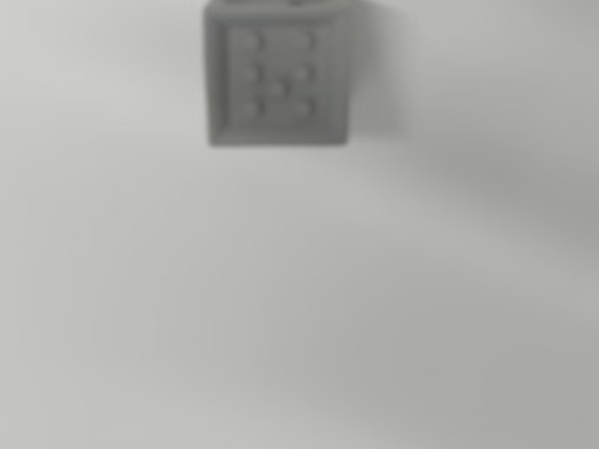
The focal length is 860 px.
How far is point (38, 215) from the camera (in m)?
0.397
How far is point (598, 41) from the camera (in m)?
0.374
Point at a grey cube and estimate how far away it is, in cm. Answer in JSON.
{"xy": [276, 45], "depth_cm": 32.5}
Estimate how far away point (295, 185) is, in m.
0.393
